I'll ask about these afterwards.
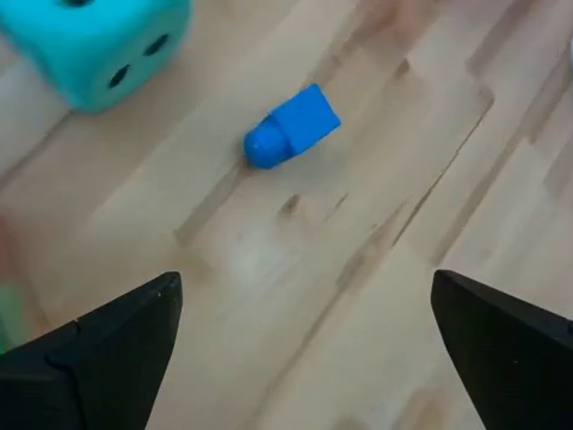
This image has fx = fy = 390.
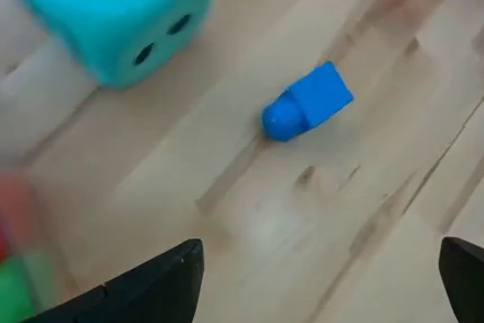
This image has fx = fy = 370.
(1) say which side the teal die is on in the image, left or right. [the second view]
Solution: left
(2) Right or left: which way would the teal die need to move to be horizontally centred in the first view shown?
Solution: right
